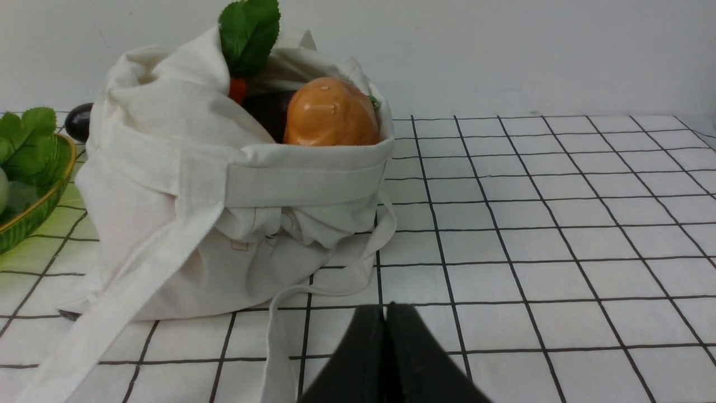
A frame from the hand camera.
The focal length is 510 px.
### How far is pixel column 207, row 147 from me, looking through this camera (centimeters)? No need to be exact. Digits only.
26

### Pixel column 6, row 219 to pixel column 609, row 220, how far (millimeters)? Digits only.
486

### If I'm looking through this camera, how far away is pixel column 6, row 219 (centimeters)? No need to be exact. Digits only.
40

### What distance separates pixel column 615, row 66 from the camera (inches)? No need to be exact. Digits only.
21

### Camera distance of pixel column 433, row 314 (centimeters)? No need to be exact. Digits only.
33

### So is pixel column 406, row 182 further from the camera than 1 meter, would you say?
Nope.

